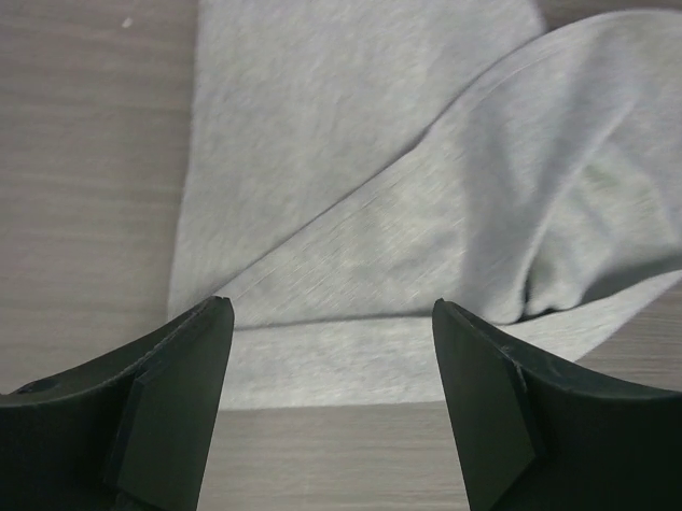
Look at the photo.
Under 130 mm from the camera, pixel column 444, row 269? No.
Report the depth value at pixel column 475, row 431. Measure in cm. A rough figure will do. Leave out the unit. 11
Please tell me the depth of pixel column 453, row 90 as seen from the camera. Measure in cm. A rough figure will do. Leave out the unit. 24
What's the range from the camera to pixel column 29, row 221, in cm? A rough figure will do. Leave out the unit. 23
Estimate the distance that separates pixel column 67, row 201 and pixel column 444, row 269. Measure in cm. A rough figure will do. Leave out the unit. 22
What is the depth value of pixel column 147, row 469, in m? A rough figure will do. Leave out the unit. 0.08
